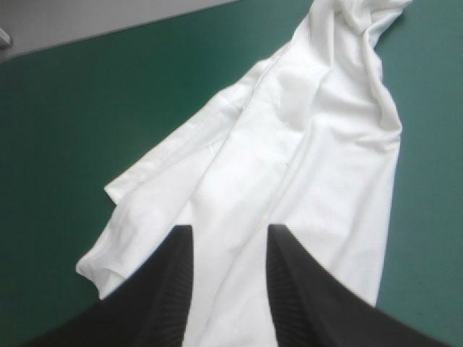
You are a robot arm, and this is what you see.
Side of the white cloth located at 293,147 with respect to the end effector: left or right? right
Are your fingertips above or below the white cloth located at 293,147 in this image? below
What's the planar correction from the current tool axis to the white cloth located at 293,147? right: 0.065 m, down: 0.047 m
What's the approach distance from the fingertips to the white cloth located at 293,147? 0.234 m
